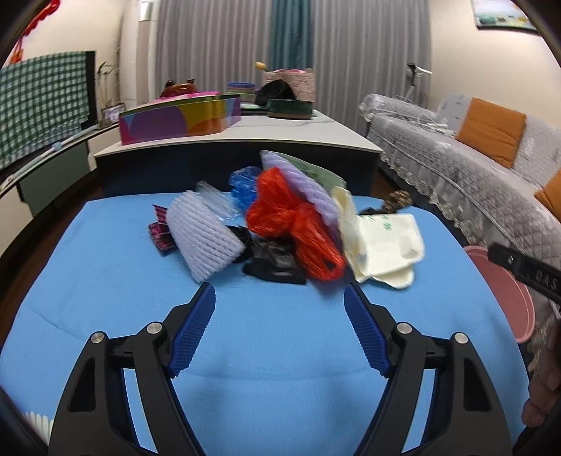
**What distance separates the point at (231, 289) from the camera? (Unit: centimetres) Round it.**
Around 21 cm.

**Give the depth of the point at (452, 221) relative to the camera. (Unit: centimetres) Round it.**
Close to 65 cm.

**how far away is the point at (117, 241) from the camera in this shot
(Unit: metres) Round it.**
Close to 0.25 m.

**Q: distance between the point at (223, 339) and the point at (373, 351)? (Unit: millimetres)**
About 135 mm, straight-line.

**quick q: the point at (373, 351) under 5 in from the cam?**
Yes.

